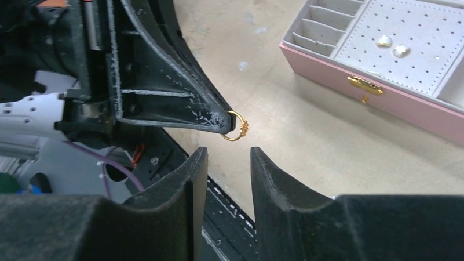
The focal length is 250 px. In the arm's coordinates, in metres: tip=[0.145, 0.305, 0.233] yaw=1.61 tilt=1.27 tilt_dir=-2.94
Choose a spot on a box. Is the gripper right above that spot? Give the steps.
Box: at (406, 73)
Where the gripper would land: (306, 185)
Offset right in the image ≈ 0.124 m
Offset up in the image ≈ 0.096 m
Image right, in the arm's axes = (cos(yaw), sin(yaw)) = (cos(1.61), sin(1.61)) = (-0.039, 0.999)
Image up, in the arm's axes = (-sin(yaw), cos(yaw)) = (-0.999, -0.039)
Move = offset right · image right + offset up · image up = 0.124 · (-0.039, 0.999) + 0.096 · (-0.999, -0.039) = (-0.101, 0.120) m
Target = tip + move = (0.145, 0.305) + (-0.101, 0.120) = (0.044, 0.425) m
Length of the move = √((-0.101)² + 0.120²) = 0.157 m
Lined up (within 0.02 m)? 0.157 ≥ 0.02, so no
